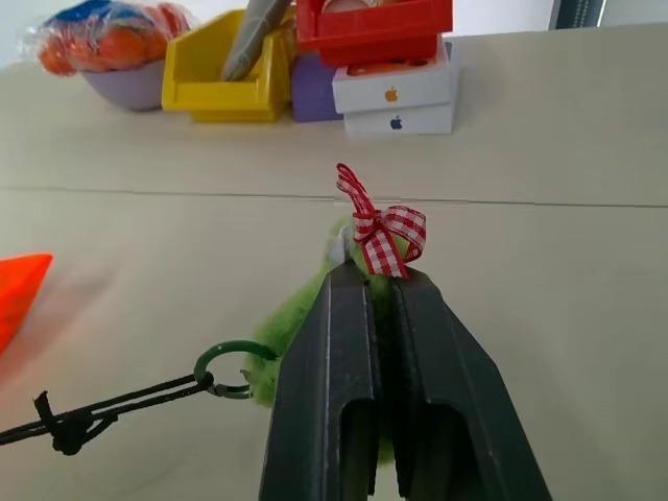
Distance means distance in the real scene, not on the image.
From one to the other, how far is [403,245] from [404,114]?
0.983ft

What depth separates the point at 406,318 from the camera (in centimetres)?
7.1

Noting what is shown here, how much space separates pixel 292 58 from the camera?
0.44 m

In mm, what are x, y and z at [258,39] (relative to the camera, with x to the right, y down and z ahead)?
(-70, -210, 404)

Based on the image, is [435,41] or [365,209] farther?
[435,41]

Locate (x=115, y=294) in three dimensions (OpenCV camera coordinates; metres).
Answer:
(-0.137, 0.028, 0.262)

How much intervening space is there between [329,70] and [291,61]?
6.9 centimetres

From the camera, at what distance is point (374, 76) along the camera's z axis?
346 millimetres

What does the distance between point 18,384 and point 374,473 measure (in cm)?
23.3

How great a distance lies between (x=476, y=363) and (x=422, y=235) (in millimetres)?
33

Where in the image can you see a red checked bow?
(380, 224)

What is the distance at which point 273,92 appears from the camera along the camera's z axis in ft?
1.37

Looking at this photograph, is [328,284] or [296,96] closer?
[328,284]

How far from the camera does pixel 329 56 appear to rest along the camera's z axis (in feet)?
1.19

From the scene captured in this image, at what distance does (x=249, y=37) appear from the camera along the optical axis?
0.40 meters

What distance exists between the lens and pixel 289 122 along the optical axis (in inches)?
16.81

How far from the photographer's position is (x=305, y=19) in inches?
14.20

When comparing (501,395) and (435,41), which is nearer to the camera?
(501,395)
